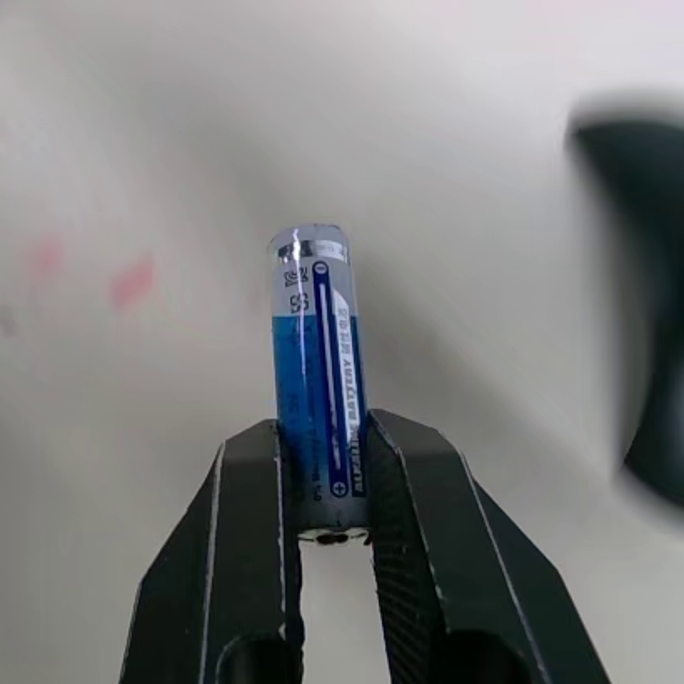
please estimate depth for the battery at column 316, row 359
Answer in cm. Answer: 9.5
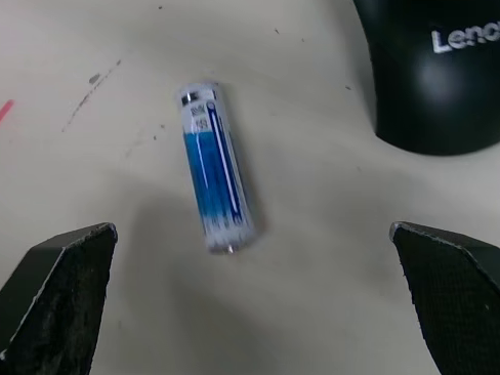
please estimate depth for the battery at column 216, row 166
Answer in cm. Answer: 11.7
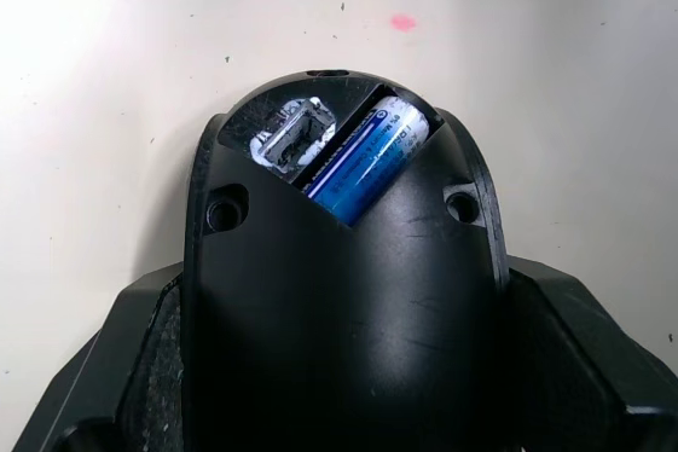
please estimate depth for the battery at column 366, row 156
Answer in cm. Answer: 8.5
